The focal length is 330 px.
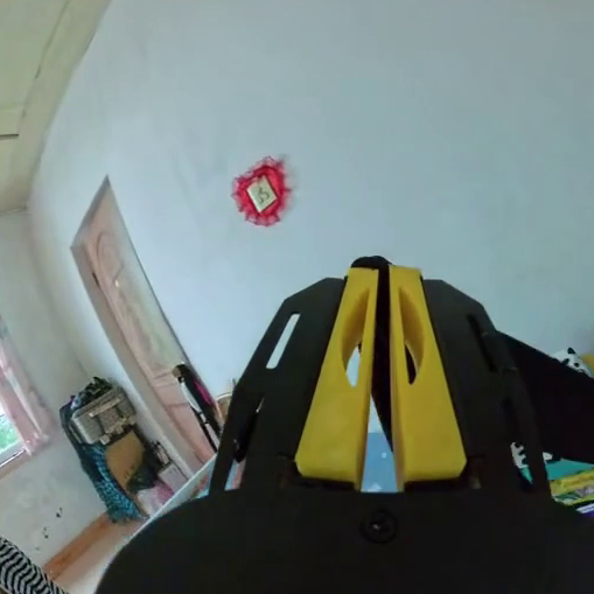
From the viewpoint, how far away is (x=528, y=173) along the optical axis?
2.433 ft

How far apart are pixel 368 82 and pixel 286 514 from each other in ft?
3.759

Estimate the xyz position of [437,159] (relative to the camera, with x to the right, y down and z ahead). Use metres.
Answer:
(0.413, -0.424, 0.878)

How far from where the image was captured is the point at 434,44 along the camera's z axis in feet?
2.480

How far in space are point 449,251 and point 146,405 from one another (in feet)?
8.297

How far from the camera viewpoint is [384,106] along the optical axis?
909 millimetres

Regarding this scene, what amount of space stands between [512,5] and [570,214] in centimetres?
68.4

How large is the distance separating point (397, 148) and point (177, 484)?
289.2 cm

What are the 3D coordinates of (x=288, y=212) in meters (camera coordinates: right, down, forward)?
(-0.038, -0.312, 1.217)

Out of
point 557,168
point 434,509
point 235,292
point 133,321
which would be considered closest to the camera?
point 434,509

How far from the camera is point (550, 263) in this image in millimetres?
782

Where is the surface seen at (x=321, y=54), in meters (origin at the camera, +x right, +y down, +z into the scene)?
(0.040, -0.834, 0.952)

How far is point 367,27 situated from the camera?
842mm

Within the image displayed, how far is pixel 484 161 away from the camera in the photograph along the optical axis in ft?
2.632

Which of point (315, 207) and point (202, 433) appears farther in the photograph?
point (202, 433)

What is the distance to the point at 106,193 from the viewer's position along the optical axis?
78.22 inches

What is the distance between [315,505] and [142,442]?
3.304m

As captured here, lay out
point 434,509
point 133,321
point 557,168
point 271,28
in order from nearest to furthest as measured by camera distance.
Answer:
point 434,509 < point 557,168 < point 271,28 < point 133,321

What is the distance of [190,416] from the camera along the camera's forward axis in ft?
7.495

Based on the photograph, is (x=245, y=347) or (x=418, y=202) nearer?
(x=418, y=202)

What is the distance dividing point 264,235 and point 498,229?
0.872 m

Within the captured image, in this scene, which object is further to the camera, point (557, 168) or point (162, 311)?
point (162, 311)

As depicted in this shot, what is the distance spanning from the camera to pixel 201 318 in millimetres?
1696
